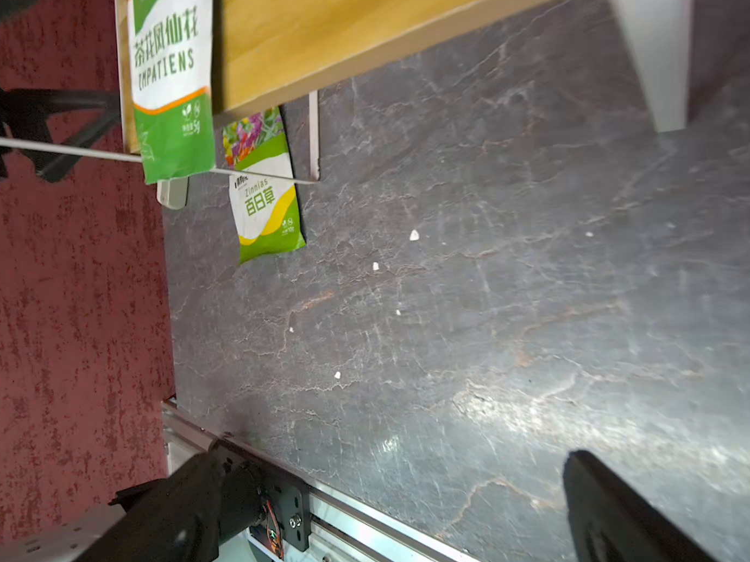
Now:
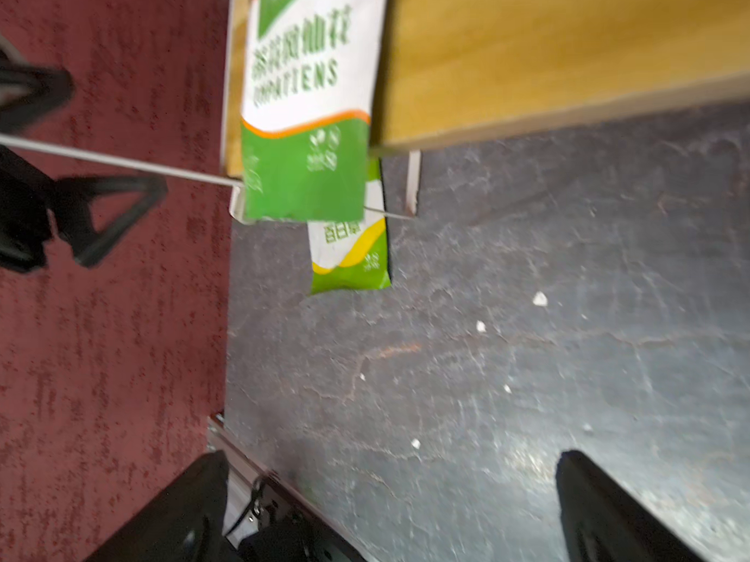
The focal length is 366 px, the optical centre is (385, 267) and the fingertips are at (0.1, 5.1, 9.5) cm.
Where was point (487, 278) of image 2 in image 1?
[377, 225]
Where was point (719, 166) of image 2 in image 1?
[516, 114]
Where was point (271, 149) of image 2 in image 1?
[156, 123]
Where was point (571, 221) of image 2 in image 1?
[429, 169]
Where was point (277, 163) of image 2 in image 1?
[162, 134]
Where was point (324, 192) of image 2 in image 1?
[195, 153]
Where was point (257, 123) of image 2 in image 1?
[143, 104]
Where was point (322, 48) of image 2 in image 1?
[181, 39]
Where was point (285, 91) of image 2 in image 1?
[159, 75]
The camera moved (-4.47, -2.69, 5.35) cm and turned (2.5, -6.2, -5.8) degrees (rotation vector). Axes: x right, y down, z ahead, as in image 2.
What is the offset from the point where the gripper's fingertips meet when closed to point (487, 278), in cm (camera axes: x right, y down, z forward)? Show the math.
In image 1: (377, 225)
Lens distortion: small
Without the rotation = (377, 225) rotated by (-2.5, 6.2, 5.8) degrees = (420, 242)
Parallax in x = 420 - 487 = -67 px
Pixels from centre = 420 - 385 = 35 px
Depth = (focal length * move right - pixels from centre * move ahead) / parallax = (366 * (-4.47) - 35 * 5.35) / (-67) = (-1636.02 - 187.25) / (-67) = -1823.27 / (-67) = 27.2 cm
Right of the camera = (x - centre x) * depth / focal length = (487 - 385) * 27.2 / 366 = 7.6 cm
Down from the camera = (y - centre y) * depth / focal length = (278 - 267) * 27.2 / 366 = 0.8 cm
Offset = (right, down, depth) - fingertips = (7.6, 0.8, 27.2) - (0.1, 5.1, 9.5) = (7.5, -4.3, 17.7) cm
Would closing now pinch that exact spot? no
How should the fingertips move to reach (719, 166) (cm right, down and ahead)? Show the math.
In image 1: (516, 114)
Lens distortion: small
Without the rotation = (516, 114) rotated by (-2.5, 6.2, 5.8) degrees = (575, 142)
Parallax in x = 575 - 719 = -144 px
Pixels from centre = 575 - 385 = 190 px
Depth = (focal length * move right - pixels from centre * move ahead) / parallax = (366 * (-4.47) - 190 * 5.35) / (-144) = (-1636.02 - 1016.5) / (-144) = -2652.52 / (-144) = 18.4 cm
Right of the camera: about 16.9 cm
Down from the camera: about -4.7 cm
Offset = (right, down, depth) - fingertips = (16.9, -4.7, 18.4) - (0.1, 5.1, 9.5) = (16.8, -9.8, 8.9) cm
Would closing now pinch that exact spot? no
